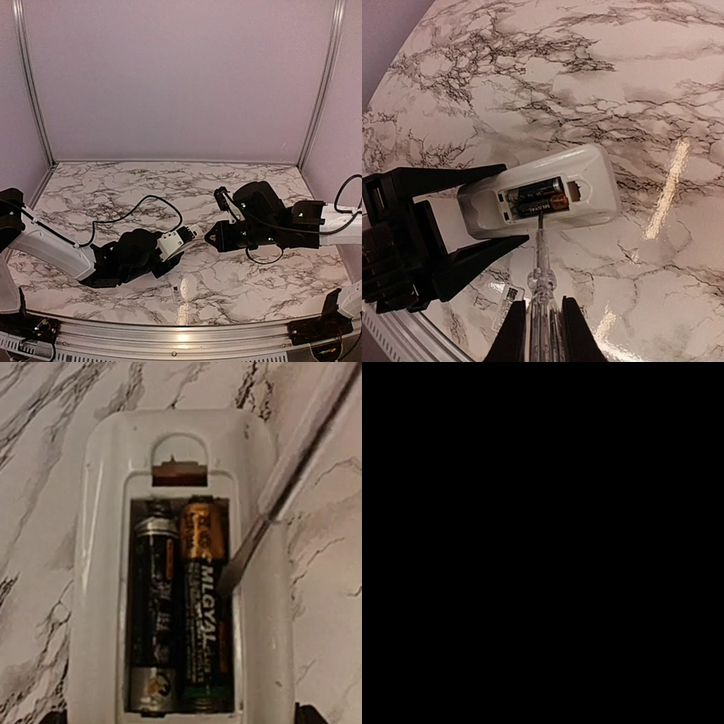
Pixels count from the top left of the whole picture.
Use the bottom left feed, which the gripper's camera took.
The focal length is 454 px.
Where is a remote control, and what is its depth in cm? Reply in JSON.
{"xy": [106, 570], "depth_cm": 9.4}
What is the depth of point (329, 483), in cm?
20.5
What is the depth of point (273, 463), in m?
0.107
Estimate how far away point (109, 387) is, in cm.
33.9
